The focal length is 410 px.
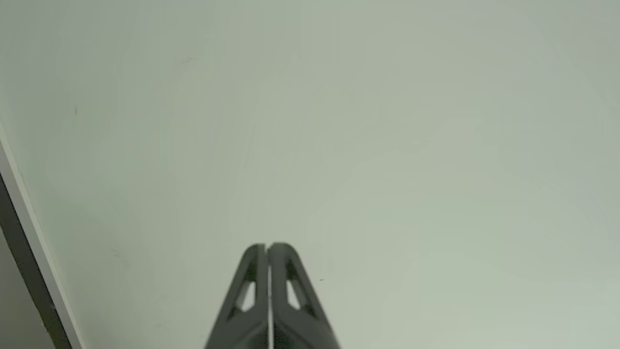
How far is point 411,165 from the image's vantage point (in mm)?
696

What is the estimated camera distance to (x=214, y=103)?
62.2 centimetres

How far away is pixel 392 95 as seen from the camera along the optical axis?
63.9 cm

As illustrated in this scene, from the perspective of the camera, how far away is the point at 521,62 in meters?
0.630

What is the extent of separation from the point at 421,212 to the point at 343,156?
0.179 m

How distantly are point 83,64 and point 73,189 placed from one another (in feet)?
0.730

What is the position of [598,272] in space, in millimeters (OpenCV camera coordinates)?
(550, 190, 824)

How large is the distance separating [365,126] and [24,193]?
59.3cm

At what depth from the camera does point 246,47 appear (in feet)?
1.936

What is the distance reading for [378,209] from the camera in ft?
2.400

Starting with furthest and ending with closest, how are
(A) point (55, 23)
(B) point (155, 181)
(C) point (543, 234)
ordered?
(C) point (543, 234), (B) point (155, 181), (A) point (55, 23)

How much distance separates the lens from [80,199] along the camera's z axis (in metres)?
0.679

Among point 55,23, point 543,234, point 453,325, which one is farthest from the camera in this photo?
point 453,325

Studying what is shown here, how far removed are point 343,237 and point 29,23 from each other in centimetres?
59.3

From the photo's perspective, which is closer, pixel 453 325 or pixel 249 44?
pixel 249 44

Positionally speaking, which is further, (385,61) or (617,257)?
(617,257)

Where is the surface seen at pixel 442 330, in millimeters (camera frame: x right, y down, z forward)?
(282, 333, 881)

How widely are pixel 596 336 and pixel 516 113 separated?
59.8 centimetres

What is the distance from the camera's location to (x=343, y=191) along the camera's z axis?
711mm

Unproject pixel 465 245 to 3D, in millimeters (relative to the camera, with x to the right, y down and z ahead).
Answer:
(281, 130, 777)

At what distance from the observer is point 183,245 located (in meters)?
0.738

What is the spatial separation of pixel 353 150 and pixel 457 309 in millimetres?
433

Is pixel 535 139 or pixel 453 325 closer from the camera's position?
pixel 535 139
